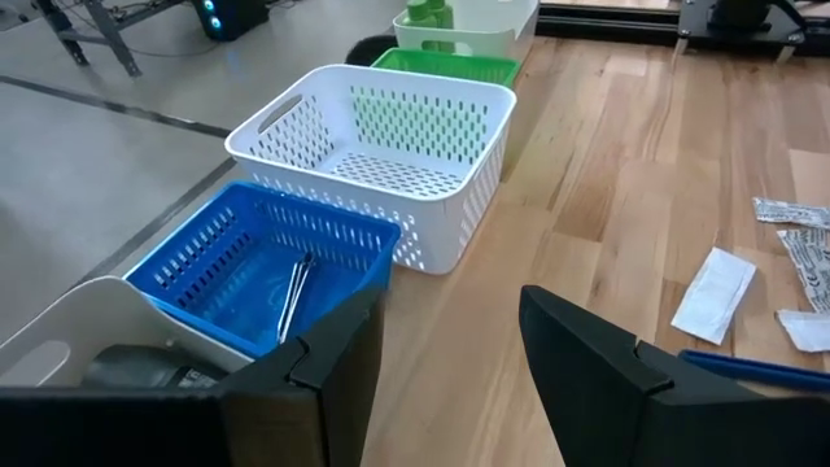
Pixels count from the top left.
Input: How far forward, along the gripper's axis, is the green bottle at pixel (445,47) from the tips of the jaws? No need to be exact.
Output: approximately 40 cm
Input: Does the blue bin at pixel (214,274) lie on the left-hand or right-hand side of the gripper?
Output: left
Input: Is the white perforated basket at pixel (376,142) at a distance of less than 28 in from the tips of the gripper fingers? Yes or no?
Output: yes
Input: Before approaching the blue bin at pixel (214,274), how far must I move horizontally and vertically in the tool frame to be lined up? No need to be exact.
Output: 17 cm to the left / 8 cm down
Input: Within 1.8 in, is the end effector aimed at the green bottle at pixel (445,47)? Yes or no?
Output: no
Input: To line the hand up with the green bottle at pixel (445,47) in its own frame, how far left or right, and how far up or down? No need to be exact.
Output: 2 cm to the right / 9 cm up
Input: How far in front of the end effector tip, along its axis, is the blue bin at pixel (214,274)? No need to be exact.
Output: approximately 20 cm
